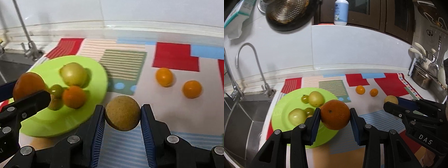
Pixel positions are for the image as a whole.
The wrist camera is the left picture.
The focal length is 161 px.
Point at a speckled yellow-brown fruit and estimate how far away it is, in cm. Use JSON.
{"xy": [123, 112], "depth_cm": 10.9}
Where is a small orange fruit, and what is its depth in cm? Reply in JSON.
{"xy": [74, 96], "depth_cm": 25.4}
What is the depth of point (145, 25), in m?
0.40
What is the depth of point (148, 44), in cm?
39.3
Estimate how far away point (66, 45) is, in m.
0.45
